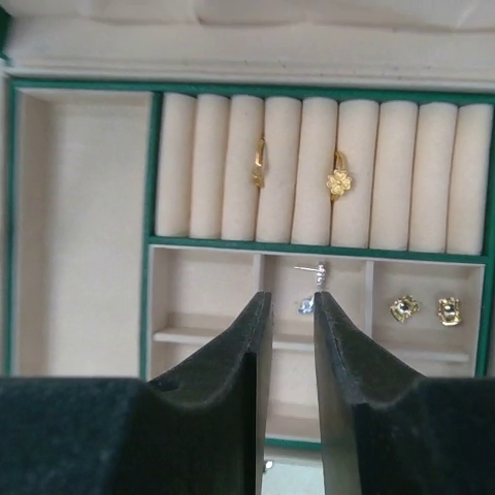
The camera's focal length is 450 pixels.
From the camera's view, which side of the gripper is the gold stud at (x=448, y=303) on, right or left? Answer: right
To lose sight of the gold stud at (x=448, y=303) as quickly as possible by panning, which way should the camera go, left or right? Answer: left
